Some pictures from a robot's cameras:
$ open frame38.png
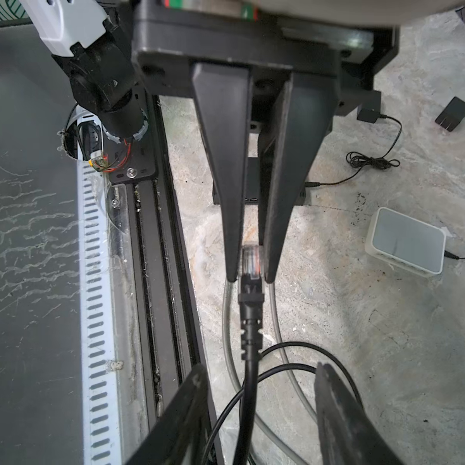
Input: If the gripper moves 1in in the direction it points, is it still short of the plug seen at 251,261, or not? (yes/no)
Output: Yes
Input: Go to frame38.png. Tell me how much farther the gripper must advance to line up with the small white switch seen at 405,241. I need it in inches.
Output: 10.5
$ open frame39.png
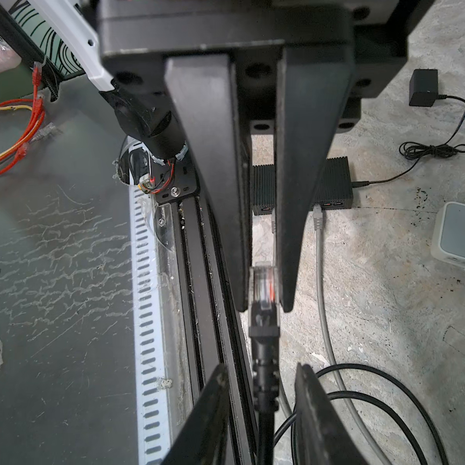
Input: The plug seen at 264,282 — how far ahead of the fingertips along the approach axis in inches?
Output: 0.7
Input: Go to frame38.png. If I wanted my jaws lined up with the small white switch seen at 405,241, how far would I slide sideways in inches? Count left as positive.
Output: -8.4
